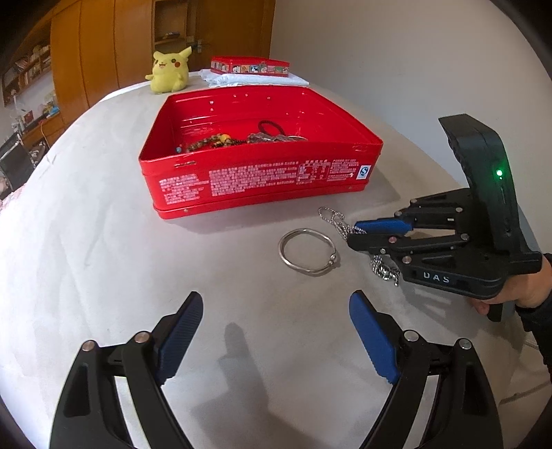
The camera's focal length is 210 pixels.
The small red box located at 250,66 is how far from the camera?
Looks like 55.0 centimeters.
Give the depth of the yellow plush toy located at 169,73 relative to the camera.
Roughly 43.4 centimeters from the viewpoint.
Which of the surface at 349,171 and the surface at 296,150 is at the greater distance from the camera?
The surface at 349,171 is farther.
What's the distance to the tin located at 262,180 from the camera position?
Its depth is about 18.9 centimeters.
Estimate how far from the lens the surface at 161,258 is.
Estimated at 15.9 centimeters.
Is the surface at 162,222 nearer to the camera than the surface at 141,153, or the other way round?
The surface at 141,153 is in front.
